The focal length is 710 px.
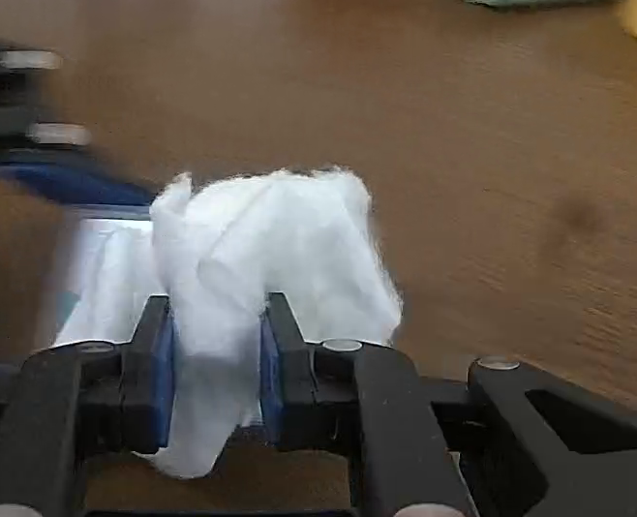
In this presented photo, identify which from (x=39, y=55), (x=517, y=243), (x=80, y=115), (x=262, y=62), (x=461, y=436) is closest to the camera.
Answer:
(x=461, y=436)

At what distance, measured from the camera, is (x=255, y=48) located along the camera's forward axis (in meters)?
0.416

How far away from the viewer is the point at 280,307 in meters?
0.133

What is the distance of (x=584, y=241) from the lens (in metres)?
0.262

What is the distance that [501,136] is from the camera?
0.326 m

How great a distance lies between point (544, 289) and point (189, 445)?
147 millimetres

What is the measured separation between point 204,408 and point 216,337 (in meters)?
0.015

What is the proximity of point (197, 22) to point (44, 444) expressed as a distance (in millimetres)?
429

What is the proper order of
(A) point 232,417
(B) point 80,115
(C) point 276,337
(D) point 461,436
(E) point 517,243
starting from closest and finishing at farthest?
(D) point 461,436, (C) point 276,337, (A) point 232,417, (E) point 517,243, (B) point 80,115

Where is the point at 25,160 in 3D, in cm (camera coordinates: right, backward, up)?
(-8.4, -19.5, 2.7)

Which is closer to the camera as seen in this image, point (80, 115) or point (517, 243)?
point (517, 243)

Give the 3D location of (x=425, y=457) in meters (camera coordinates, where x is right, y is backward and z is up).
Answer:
(0.011, -0.072, -0.021)

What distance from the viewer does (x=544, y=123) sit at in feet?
1.094

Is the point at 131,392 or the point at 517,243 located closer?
the point at 131,392

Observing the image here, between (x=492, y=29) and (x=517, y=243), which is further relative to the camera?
(x=492, y=29)

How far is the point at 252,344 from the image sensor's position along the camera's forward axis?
0.448ft

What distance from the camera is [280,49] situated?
0.415 m

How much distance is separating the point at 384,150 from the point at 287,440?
0.232 metres

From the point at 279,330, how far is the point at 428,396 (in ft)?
0.111

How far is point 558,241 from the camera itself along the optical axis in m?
0.262

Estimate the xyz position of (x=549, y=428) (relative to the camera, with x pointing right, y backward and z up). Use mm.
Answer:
(26, -77, -20)

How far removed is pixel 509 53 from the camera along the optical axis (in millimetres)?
400

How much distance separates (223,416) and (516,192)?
18.8 centimetres
